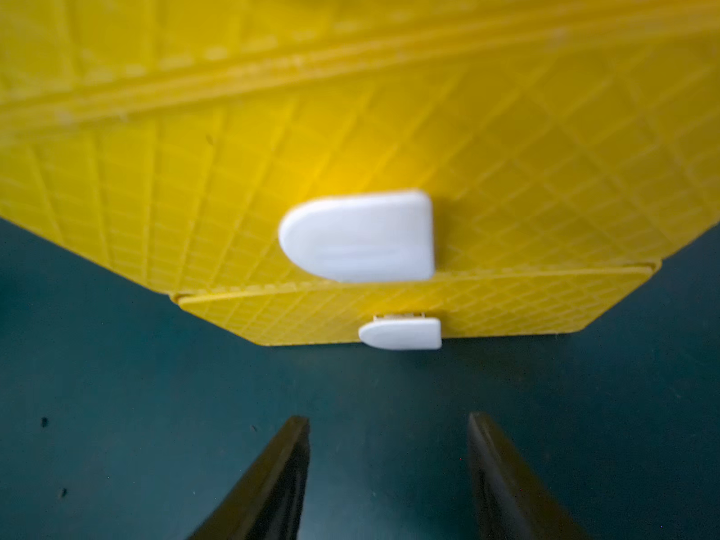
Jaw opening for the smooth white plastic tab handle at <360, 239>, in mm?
35 mm
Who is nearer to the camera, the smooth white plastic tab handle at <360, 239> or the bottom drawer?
The smooth white plastic tab handle
